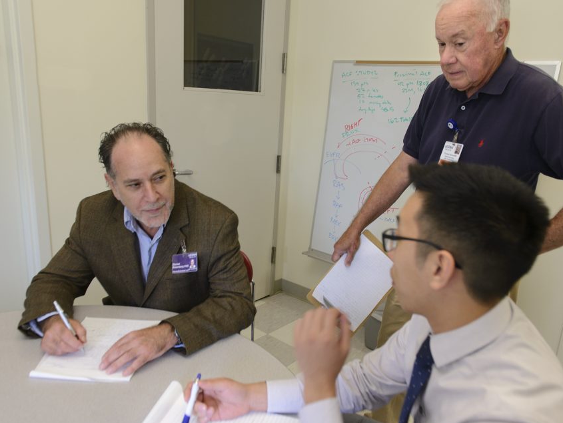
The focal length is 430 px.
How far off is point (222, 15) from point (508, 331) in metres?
2.66

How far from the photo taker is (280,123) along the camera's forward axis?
10.7 ft

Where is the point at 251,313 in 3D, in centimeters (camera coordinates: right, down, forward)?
(-10, 33, 141)

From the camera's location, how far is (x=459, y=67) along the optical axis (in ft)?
4.90

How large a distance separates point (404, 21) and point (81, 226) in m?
2.21

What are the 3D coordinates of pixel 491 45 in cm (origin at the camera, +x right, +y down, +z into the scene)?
(72, -57, 146)

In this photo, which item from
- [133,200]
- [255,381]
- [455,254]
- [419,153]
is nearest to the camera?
[455,254]

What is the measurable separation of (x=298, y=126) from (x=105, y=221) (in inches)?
80.7

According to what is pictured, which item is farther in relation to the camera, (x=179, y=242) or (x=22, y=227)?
(x=22, y=227)

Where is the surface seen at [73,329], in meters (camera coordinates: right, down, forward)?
(-0.57, 0.32, 1.20)

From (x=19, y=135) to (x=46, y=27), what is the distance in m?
0.52

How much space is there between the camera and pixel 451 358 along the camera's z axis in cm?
78

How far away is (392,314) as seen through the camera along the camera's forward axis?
1899 millimetres

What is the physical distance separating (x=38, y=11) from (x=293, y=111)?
69.8 inches

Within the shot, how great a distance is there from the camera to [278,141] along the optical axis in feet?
10.8

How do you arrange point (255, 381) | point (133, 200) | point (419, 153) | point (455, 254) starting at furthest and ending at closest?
1. point (419, 153)
2. point (133, 200)
3. point (255, 381)
4. point (455, 254)

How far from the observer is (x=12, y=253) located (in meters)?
2.23

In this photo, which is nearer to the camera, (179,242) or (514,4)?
(179,242)

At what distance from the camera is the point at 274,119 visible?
321 centimetres

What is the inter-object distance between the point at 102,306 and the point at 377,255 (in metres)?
1.01

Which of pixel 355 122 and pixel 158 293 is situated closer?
pixel 158 293

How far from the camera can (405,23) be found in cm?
264

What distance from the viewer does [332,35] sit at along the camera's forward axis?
2997mm
